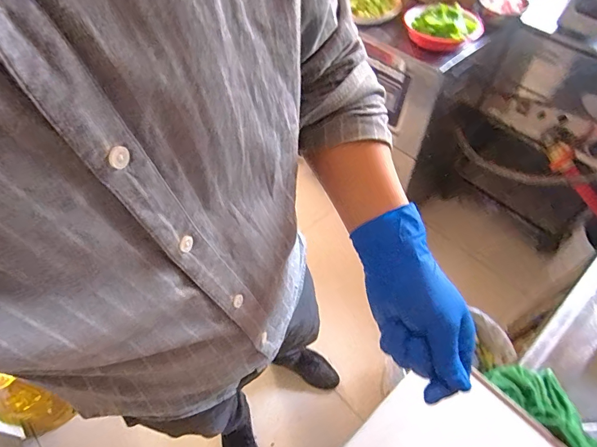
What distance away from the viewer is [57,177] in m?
0.171

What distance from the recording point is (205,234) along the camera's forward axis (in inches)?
10.47

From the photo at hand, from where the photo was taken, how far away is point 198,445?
45.00 inches

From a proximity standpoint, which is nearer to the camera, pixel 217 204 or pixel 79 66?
pixel 79 66

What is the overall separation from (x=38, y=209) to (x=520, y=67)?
1582 mm

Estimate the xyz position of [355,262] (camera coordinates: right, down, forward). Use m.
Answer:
(0.220, 0.152, 1.451)

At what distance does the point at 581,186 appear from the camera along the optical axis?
3.949ft

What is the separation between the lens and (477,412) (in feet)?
1.508

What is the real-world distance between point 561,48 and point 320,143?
1246 mm

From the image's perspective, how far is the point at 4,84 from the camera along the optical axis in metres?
0.140

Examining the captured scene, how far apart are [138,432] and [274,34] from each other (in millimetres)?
1297

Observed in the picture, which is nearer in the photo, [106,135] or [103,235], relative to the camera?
[106,135]

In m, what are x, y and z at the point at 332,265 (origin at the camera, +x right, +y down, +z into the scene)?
(0.132, 0.166, 1.472)

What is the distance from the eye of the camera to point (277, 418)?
122.3 centimetres

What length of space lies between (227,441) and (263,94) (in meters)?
1.222

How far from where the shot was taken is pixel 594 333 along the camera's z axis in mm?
588

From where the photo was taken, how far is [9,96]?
0.468 feet

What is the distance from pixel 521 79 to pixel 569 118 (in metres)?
0.209

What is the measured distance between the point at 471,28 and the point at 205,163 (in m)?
1.081

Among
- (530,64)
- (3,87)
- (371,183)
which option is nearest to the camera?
(3,87)

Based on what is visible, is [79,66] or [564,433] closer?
[79,66]

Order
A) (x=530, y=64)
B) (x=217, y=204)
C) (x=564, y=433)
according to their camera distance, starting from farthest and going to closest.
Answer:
1. (x=530, y=64)
2. (x=564, y=433)
3. (x=217, y=204)

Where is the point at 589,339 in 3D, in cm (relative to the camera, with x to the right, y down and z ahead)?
(46.3, 18.5, 58.9)
